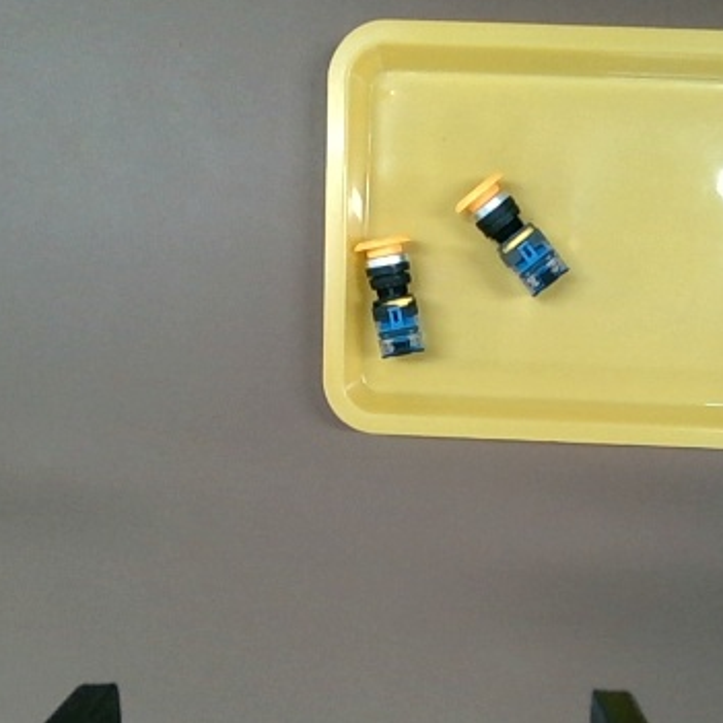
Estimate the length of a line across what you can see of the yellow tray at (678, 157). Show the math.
Physical size ≈ 26.9 cm
Edge pixels: (580, 442), (595, 26)
Size in the image = √((595 - 580)² + (442 - 26)²) = 416 px
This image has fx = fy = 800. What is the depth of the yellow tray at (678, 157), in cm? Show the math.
Distance from the camera = focal length · physical size / size in the image = 800 · 26.9 / 416 = 51.7 cm
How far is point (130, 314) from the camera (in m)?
0.56
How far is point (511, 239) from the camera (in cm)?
51.5
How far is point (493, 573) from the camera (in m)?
0.58
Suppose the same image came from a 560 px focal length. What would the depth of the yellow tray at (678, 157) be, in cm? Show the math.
Distance from the camera = focal length · physical size / size in the image = 560 · 26.9 / 416 = 36.2 cm
